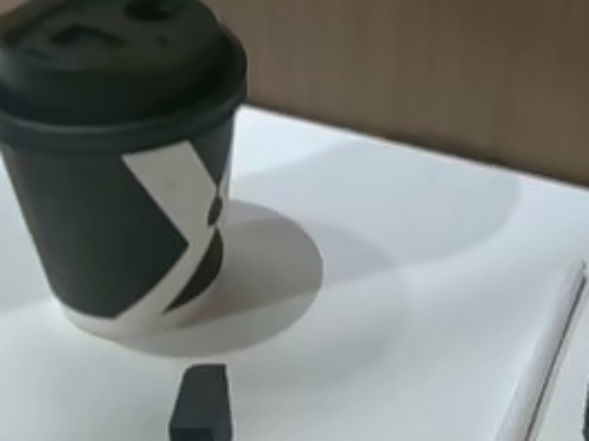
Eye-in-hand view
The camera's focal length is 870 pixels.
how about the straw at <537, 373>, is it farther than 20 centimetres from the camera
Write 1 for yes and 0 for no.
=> 1
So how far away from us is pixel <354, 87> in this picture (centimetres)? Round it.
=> Roughly 43 centimetres
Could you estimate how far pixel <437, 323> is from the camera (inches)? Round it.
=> Roughly 13 inches
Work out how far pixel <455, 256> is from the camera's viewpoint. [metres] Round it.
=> Roughly 0.36 metres
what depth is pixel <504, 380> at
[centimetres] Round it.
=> Roughly 30 centimetres
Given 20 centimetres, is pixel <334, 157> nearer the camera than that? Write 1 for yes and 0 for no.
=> 0
